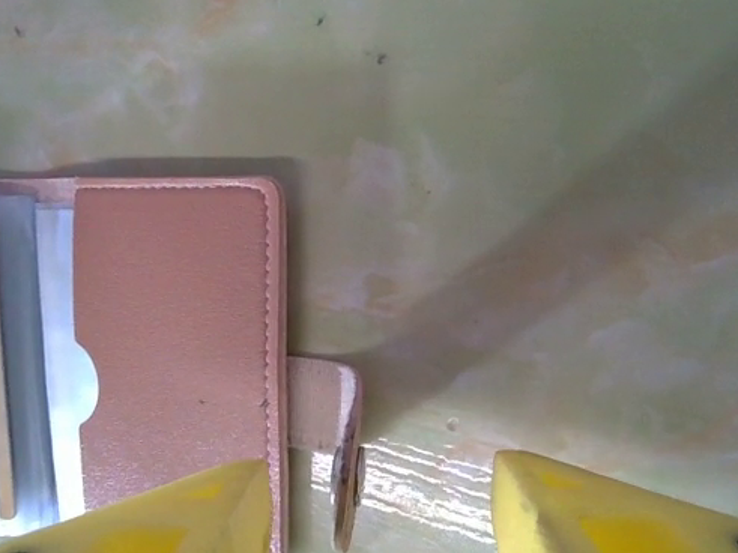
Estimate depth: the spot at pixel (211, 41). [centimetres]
13.6 cm
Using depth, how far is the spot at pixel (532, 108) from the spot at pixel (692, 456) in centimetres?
7.3 cm
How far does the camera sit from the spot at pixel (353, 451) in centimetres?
13.6 cm
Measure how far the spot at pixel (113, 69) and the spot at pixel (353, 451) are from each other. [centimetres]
11.3 cm
